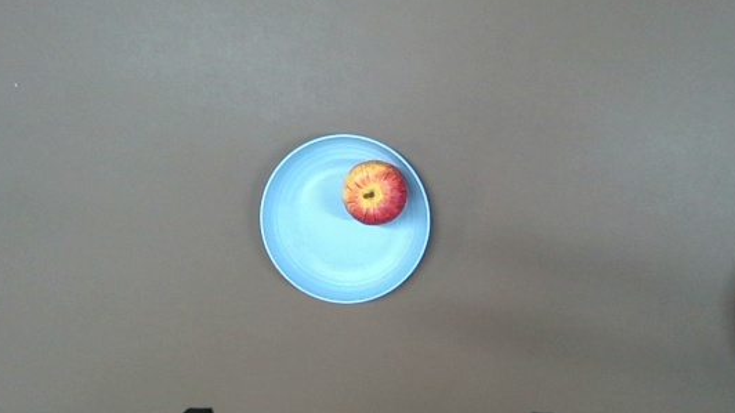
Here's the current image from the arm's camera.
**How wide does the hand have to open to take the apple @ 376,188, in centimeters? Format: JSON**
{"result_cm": 7.0}

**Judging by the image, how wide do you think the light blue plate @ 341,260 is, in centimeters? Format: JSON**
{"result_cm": 20.1}

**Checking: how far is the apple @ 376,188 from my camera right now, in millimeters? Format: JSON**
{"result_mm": 586}

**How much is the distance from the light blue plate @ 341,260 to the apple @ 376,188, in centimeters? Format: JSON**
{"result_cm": 11.7}

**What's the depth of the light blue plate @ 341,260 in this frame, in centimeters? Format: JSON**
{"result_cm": 65.6}

